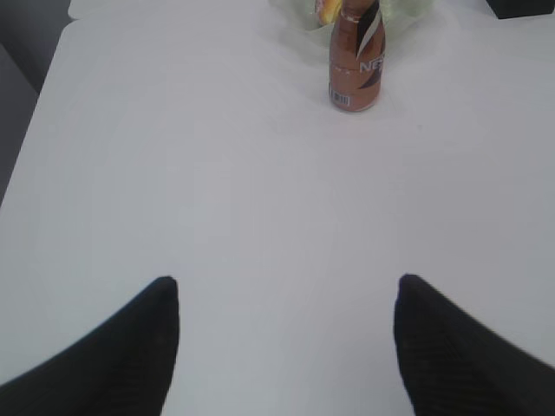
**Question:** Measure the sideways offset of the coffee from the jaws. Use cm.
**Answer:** Right by 7.4 cm

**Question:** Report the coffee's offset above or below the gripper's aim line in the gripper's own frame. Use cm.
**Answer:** Up by 3.6 cm

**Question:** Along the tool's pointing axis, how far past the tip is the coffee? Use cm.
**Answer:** 34.7 cm

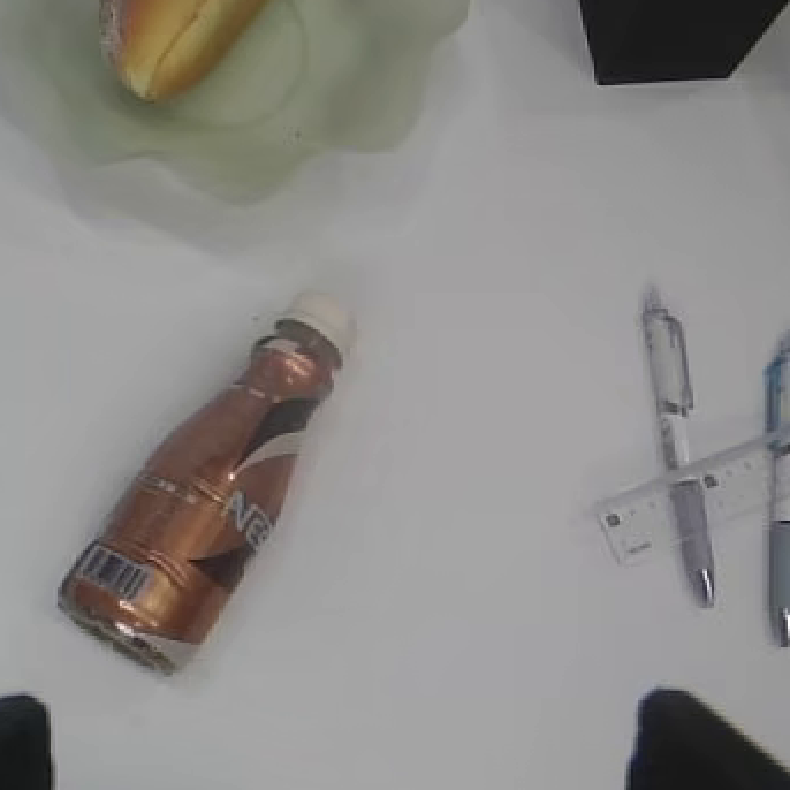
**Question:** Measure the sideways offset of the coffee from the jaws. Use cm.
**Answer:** Left by 4.7 cm

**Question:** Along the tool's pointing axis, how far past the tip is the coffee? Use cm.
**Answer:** 29.0 cm

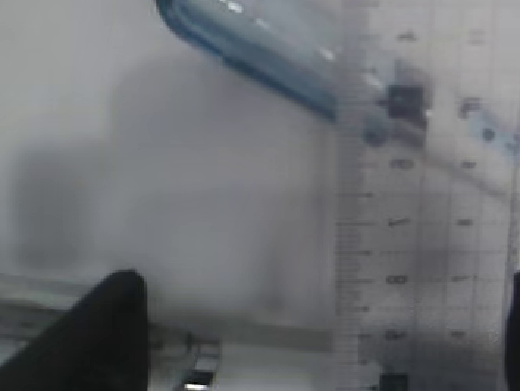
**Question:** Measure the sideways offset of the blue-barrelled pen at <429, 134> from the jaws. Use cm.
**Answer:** Right by 1.6 cm

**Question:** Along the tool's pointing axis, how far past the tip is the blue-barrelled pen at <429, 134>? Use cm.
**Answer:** 0.5 cm

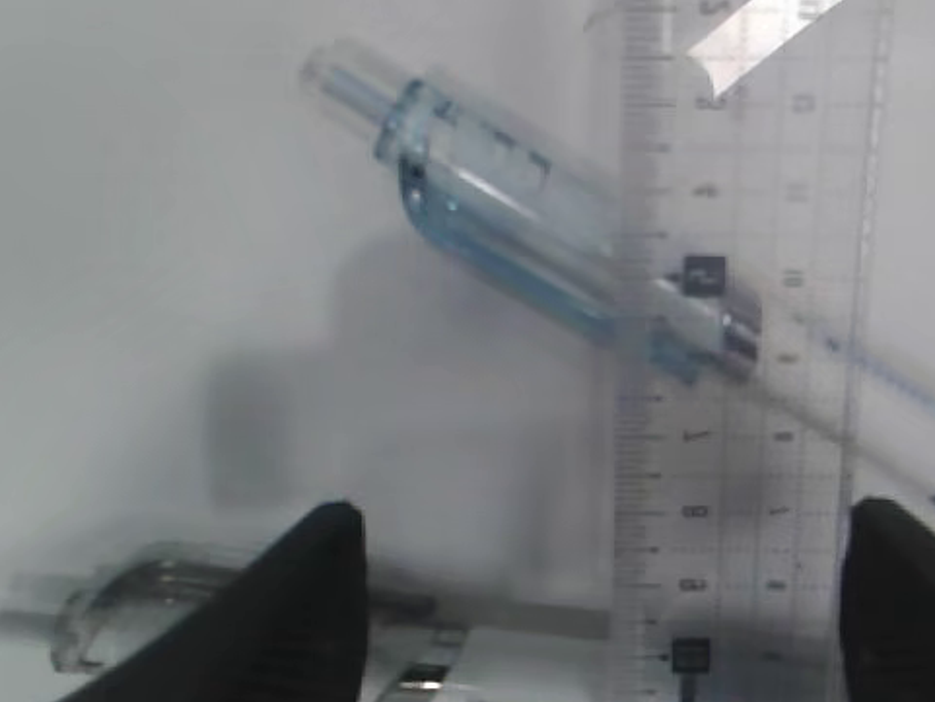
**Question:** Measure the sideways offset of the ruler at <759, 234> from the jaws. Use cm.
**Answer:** Right by 1.8 cm

